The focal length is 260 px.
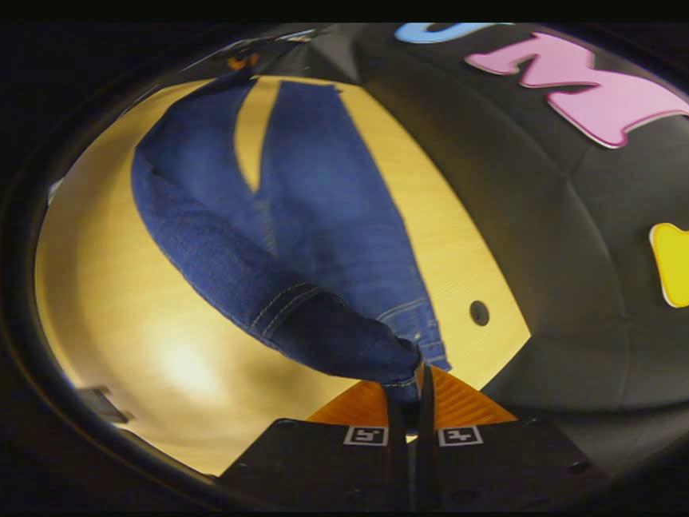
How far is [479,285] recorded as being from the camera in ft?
1.288

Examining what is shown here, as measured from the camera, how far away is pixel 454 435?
52 mm

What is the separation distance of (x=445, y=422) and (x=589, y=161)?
393mm

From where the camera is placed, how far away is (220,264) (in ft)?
0.560

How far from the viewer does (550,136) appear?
0.800 feet

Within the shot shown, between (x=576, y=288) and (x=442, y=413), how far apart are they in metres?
0.392

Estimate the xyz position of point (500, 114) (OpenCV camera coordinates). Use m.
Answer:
(0.236, -0.283, 0.303)

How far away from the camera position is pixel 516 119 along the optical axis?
0.283m

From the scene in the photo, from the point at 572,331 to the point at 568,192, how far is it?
11.06 inches

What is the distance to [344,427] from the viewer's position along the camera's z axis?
6.4cm

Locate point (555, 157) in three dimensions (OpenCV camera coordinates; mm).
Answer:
(292, -180, 251)

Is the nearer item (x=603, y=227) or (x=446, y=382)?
(x=446, y=382)

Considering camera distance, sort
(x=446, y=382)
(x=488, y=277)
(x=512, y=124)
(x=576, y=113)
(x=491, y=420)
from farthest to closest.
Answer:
(x=488, y=277)
(x=512, y=124)
(x=576, y=113)
(x=446, y=382)
(x=491, y=420)

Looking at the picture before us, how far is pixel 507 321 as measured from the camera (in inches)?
15.40

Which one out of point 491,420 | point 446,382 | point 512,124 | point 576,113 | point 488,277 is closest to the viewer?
point 491,420

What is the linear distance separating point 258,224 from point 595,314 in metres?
0.507

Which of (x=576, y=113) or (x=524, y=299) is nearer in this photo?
(x=576, y=113)

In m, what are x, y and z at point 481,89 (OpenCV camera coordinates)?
(0.210, -0.351, 0.308)

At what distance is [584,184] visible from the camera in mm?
223

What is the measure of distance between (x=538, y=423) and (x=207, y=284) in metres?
0.203

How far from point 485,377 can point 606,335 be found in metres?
0.235

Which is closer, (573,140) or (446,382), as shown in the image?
(446,382)

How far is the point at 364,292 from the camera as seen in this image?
0.950 ft
